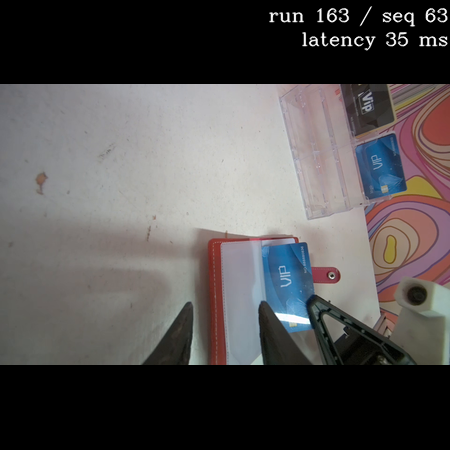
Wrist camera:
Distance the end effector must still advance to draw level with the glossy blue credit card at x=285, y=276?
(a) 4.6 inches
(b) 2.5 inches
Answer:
b
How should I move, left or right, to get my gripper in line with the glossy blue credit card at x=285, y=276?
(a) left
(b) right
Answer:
b
